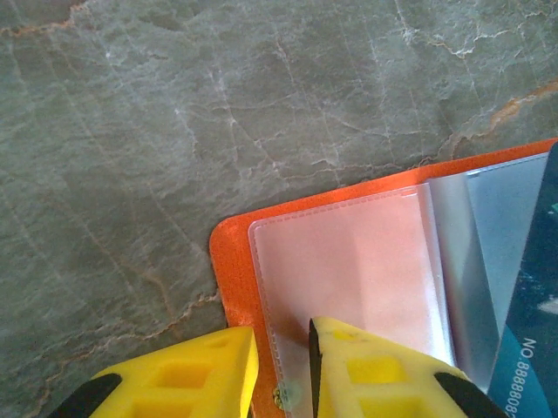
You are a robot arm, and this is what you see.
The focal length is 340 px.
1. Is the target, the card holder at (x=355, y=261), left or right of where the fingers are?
right
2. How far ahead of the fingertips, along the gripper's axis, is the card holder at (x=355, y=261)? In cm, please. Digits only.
2
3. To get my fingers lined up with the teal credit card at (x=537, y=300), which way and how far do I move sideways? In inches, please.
right by 3
